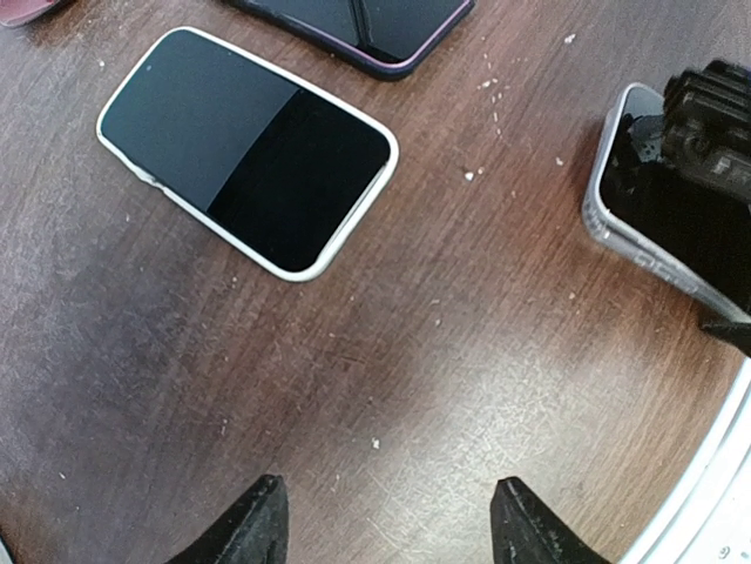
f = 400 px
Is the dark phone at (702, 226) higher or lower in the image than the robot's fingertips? higher
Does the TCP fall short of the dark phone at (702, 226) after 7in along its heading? no
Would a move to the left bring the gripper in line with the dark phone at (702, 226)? no
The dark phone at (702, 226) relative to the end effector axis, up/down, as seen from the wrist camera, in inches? up by 2in
